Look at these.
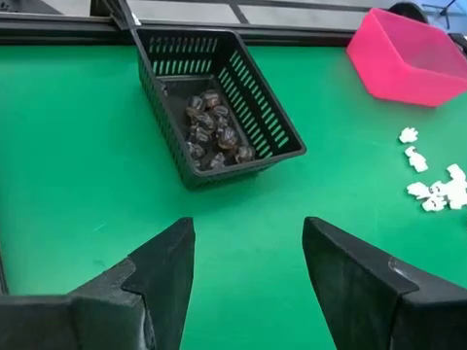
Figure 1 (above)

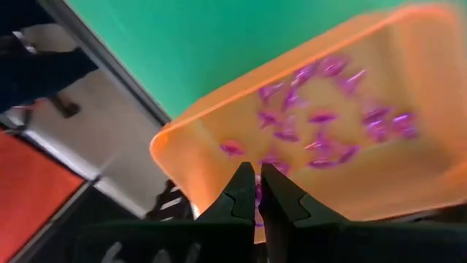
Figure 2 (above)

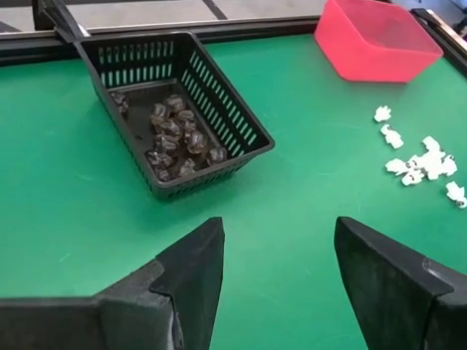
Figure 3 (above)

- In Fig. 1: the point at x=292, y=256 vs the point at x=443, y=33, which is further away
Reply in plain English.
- That's the point at x=443, y=33.
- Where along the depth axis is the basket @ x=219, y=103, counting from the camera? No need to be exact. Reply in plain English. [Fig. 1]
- That's 0.31 meters.
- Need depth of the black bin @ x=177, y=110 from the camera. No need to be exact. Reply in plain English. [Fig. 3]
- Maybe 0.33 meters.
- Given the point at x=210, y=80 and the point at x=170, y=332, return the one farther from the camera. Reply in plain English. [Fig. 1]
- The point at x=210, y=80 is the more distant one.
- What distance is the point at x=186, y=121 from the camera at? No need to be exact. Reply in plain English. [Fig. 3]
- About 0.32 meters.
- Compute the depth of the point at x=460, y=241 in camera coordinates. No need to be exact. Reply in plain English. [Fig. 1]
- The point at x=460, y=241 sits about 0.37 meters away.
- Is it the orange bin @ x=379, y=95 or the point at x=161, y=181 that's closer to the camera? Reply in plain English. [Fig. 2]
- the orange bin @ x=379, y=95
